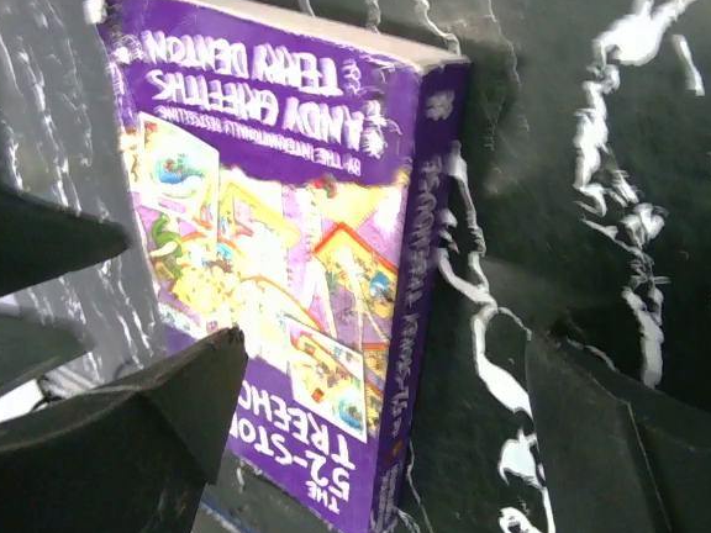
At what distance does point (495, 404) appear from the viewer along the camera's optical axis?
17.0 centimetres

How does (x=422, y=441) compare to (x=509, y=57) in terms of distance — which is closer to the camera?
(x=509, y=57)

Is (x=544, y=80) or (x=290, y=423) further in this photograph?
(x=290, y=423)

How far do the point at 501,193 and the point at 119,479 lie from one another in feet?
0.355

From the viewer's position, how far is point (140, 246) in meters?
0.342

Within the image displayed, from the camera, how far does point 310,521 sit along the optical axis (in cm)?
31.0

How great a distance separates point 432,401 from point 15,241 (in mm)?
211

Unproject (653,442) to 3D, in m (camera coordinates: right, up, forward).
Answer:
(0.041, -0.024, 0.068)

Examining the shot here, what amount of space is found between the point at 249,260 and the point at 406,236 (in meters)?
0.073

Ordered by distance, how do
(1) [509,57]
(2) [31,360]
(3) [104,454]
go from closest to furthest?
1. (3) [104,454]
2. (1) [509,57]
3. (2) [31,360]

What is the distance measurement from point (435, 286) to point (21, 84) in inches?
14.18

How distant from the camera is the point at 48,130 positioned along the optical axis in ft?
1.263

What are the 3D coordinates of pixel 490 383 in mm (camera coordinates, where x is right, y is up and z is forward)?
(44, -38, 169)

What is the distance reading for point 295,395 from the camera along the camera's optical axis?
0.700 feet

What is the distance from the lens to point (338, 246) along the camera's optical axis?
164 millimetres

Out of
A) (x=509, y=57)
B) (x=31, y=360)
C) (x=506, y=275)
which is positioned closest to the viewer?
(x=509, y=57)

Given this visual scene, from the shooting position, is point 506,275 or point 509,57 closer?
point 509,57

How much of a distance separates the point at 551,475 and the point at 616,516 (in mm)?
38

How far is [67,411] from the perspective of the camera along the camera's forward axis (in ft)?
0.301

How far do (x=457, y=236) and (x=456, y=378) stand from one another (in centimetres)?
5.2

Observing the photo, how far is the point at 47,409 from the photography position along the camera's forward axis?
94 mm

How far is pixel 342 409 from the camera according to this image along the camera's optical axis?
19.4cm

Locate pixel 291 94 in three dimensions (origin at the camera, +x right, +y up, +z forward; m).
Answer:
(-0.017, 0.049, 0.154)
